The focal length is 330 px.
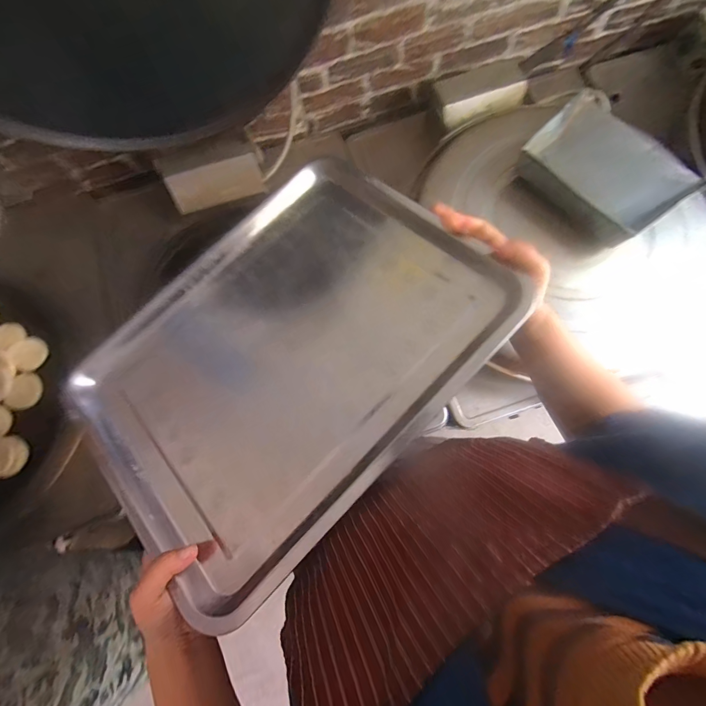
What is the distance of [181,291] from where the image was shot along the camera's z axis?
15.82 inches

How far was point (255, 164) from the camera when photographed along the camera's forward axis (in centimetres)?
73.7

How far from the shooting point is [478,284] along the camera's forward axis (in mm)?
333

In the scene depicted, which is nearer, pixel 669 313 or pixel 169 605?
pixel 169 605

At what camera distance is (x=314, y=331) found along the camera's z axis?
14.40 inches

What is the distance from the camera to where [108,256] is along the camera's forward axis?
0.745m

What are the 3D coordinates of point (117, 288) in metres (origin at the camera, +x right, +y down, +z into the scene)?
(-0.522, -0.143, 0.721)

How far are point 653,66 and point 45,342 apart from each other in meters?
1.535

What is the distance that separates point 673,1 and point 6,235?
163.0 cm

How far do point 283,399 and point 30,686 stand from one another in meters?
0.617

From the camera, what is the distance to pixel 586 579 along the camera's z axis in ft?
0.528

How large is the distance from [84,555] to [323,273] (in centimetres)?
79.7

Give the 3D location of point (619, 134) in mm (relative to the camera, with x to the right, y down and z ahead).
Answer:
(512, -421, 626)

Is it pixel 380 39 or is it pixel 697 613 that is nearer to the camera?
pixel 697 613

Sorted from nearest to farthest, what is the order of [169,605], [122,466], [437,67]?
[169,605]
[122,466]
[437,67]

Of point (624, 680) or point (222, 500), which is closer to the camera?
point (624, 680)

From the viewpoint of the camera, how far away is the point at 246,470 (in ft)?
1.084

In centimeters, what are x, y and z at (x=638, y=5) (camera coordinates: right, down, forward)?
(64.7, -78.8, 73.8)

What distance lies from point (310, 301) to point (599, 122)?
72.6 centimetres

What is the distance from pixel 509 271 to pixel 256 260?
290mm

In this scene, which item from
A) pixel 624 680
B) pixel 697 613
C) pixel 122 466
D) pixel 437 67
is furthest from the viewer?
pixel 437 67

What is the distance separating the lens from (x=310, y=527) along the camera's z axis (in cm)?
27.9

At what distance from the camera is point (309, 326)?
1.212 feet
